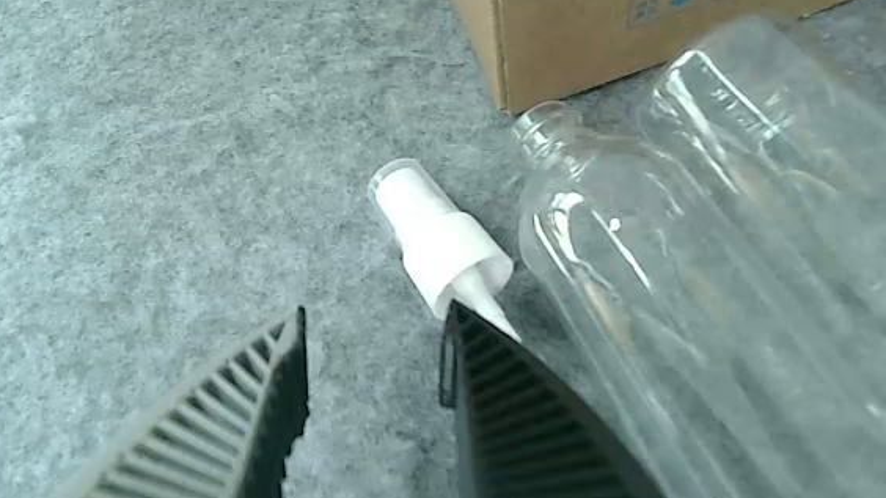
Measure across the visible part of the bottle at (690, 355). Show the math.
Actual span ≈ 4.5 cm
Endpoints: (616, 411), (783, 286)
Apparent span = √((783 - 616)² + (411 - 286)²) = 209 px
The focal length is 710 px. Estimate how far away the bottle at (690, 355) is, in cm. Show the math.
Distance = focal length × actual span / apparent span = 710 × 4.5 / 209 = 15.3 cm
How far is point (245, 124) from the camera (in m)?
0.238
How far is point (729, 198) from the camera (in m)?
0.163
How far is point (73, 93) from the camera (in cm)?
26.8
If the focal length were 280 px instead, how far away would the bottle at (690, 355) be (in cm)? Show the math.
Distance = focal length × actual span / apparent span = 280 × 4.5 / 209 = 6.0 cm
